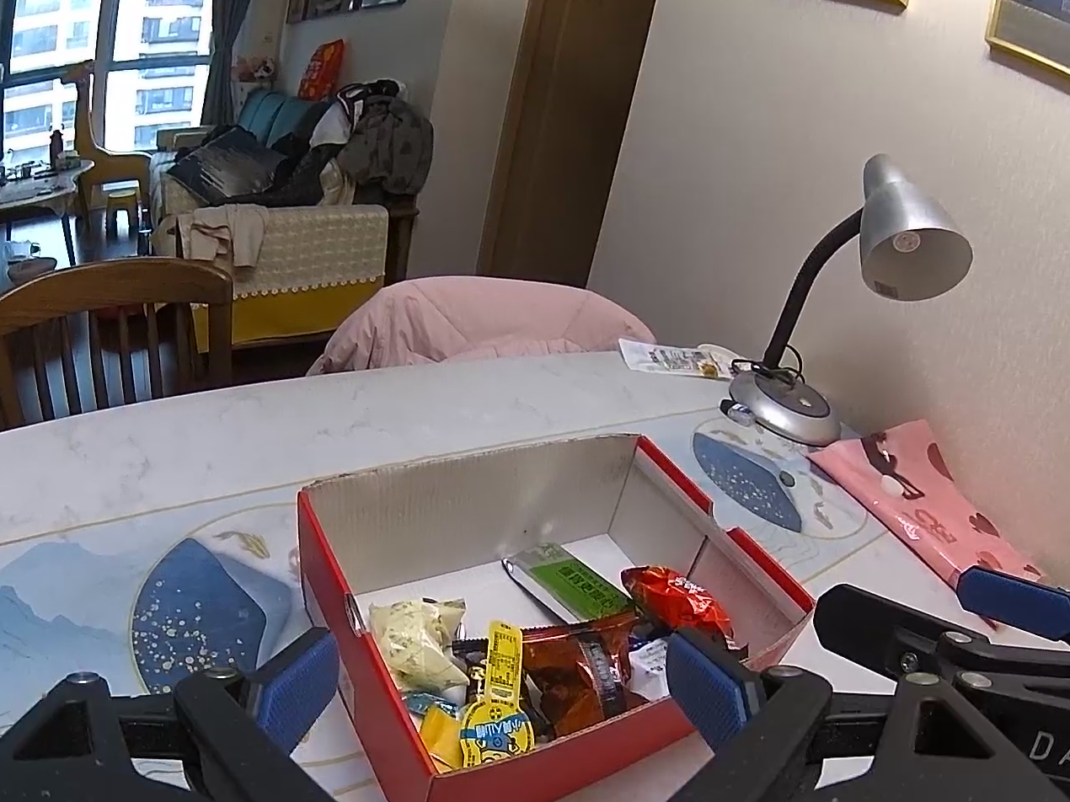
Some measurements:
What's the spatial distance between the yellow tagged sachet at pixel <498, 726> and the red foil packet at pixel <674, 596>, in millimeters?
about 147 mm
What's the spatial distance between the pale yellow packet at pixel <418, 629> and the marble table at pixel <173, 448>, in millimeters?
about 337 mm
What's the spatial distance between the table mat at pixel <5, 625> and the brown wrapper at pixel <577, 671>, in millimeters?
about 414 mm
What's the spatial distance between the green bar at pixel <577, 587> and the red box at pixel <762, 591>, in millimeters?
about 137 mm
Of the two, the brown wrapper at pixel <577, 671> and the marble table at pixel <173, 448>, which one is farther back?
the marble table
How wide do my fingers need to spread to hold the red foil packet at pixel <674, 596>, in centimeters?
about 3.7 cm
